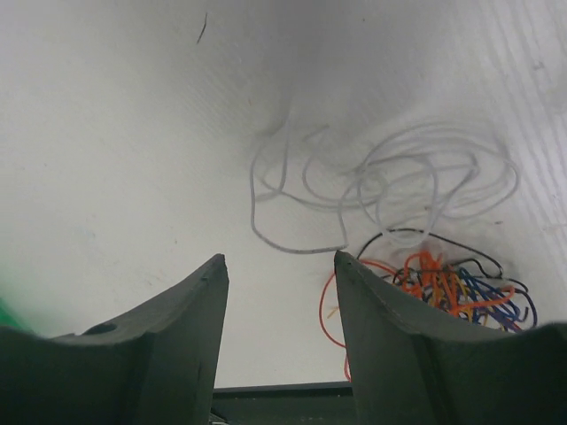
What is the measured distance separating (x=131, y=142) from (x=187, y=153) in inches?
1.38

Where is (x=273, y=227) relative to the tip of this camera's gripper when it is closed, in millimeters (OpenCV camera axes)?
(-6, -10, 78)

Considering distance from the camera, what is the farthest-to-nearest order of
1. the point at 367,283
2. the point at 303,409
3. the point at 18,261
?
the point at 303,409
the point at 18,261
the point at 367,283

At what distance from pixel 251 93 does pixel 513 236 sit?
16.0 centimetres

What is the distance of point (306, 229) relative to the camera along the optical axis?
22.2 cm

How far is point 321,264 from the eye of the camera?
24.4cm

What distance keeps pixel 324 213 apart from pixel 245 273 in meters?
0.098

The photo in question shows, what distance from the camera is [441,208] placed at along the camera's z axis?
186 millimetres

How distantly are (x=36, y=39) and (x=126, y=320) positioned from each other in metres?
0.163

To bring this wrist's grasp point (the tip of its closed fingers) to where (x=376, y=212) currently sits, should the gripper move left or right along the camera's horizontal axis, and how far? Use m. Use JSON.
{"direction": "right", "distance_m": 0.054}

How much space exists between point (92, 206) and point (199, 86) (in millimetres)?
147

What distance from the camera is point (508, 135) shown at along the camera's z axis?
0.488 feet

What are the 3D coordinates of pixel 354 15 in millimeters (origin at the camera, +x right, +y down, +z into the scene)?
(27, -76, 130)

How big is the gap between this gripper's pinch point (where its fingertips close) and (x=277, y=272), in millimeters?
116

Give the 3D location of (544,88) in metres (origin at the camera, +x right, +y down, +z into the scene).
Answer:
(0.101, -0.050, 0.133)

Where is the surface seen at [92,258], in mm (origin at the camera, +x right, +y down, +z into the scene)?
(-176, 37, 314)

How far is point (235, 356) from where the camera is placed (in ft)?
1.350

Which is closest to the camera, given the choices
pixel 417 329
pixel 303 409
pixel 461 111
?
pixel 417 329

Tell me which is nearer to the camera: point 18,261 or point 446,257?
point 446,257

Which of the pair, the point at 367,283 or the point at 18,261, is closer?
the point at 367,283

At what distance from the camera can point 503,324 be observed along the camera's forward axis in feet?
0.682

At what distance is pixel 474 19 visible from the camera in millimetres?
122

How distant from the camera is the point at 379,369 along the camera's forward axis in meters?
0.083

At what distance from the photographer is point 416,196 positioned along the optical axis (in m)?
0.183

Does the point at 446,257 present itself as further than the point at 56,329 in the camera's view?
No

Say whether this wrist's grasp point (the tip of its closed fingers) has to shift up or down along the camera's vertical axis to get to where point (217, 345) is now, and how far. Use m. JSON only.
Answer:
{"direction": "down", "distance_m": 0.029}

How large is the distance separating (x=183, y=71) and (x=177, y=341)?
0.425 ft
